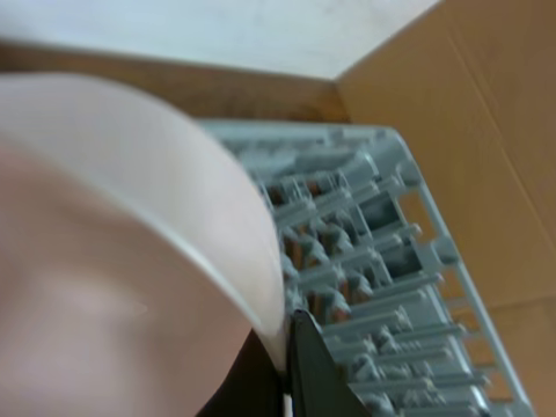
<question>Depth estimate for the surface at (238,41), please. Answer in a sentence.</question>
<answer>From the viewpoint of this photo, the surface at (238,41) is 0.383 m away.</answer>
<question>When you look at this picture and think about how far things are from the camera, which would you say is nearer, the white bowl @ (71,255) or the surface at (298,61)? Answer in a sentence.</question>
<answer>Looking at the white bowl @ (71,255) and the surface at (298,61), the camera sits closer to the white bowl @ (71,255).</answer>
<question>depth of the surface at (320,72) relative to the surface at (93,266), how much more
Answer in a sentence.</question>
<answer>The camera's distance to the surface at (320,72) is greater than its distance to the surface at (93,266) by 0.409 m.</answer>
<question>From the camera, how far is the surface at (550,297)? Answer in a sentence.</question>
<answer>From the viewpoint of this photo, the surface at (550,297) is 0.472 m away.</answer>
